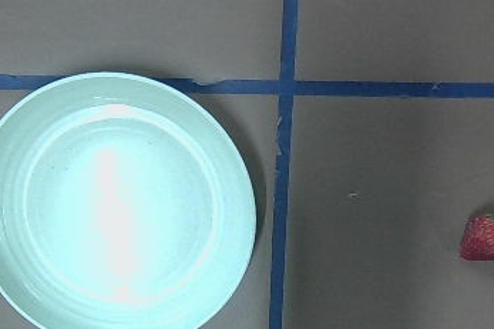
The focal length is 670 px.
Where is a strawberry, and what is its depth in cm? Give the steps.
Location: (490, 235)
Edge pixels: (488, 214), (488, 259)
Size in the image = 259 − 214 = 45 px
Physical size ≈ 3.1 cm
Depth = focal length × physical size / size in the image = 670 × 3.1 / 45 = 46.2 cm
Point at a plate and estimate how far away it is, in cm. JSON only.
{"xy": [114, 197], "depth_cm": 47.1}
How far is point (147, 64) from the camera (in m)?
0.451
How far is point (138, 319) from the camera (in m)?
0.492
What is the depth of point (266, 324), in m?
0.500
